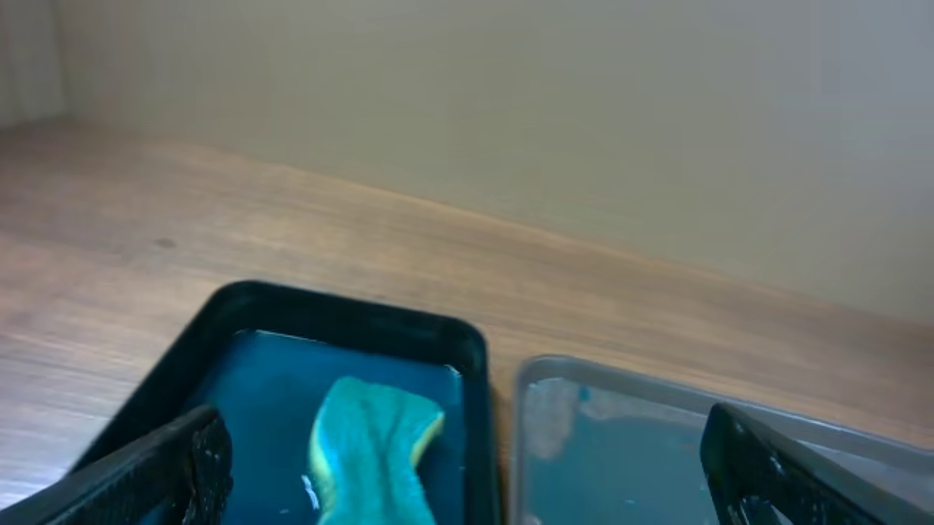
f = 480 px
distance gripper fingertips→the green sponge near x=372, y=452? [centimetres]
Distance from the claw tips to the green sponge near x=372, y=452 is estimated at 16.7 cm.
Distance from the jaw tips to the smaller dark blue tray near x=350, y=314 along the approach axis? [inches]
The approach depth from the fingertips to the smaller dark blue tray near x=350, y=314 is about 8.4 in.
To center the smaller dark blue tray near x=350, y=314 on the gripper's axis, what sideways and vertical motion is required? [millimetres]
In the gripper's own frame, pointing the fingers straight at the smaller dark blue tray near x=350, y=314 calls for a shift of 82 mm to the left and 106 mm down.
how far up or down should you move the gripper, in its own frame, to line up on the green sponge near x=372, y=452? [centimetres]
The up/down offset of the green sponge near x=372, y=452 from the tool axis, in the gripper frame, is 12.2 cm down.
